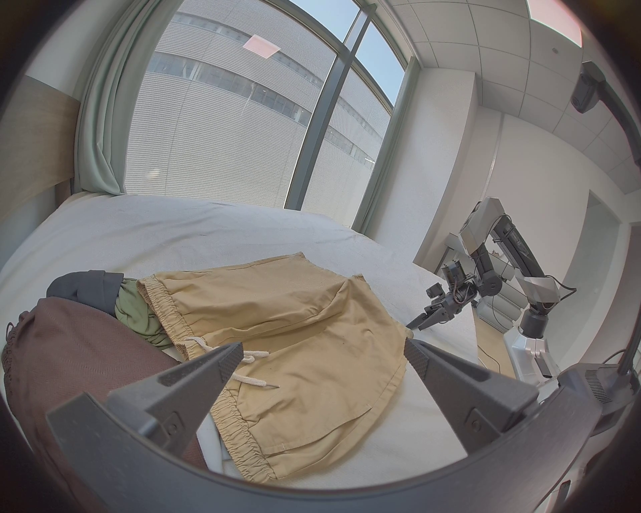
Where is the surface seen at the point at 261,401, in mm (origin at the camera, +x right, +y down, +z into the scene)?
(-68, 169, 158)

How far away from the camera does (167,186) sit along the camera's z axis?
0.793m

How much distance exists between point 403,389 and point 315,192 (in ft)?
5.389

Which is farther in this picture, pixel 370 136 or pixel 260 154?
pixel 370 136

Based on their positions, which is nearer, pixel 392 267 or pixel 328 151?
pixel 392 267

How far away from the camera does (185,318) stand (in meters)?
0.183

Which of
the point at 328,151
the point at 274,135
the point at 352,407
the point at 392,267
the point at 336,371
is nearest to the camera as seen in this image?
the point at 352,407

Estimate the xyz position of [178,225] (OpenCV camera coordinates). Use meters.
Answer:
(-0.481, -0.105, 0.477)

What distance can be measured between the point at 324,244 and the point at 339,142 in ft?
4.167

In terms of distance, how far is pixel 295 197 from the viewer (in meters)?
1.472

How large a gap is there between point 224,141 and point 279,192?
61.0 centimetres

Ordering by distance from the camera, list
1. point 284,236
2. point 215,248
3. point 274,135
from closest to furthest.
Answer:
point 215,248 < point 284,236 < point 274,135

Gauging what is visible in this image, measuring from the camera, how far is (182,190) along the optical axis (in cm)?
87.0

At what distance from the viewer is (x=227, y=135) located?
90.7 cm

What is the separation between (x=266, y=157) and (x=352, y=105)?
3.507 ft

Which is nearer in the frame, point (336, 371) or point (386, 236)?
point (336, 371)

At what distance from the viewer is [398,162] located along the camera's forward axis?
72.40 inches

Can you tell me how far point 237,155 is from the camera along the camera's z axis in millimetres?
1024

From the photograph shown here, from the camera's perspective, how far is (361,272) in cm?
65.1

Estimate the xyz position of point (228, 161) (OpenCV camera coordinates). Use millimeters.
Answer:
(-628, -654, 1001)

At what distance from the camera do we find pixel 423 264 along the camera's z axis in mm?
2357

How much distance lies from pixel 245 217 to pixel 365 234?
5.567 feet

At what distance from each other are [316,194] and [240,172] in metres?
0.767
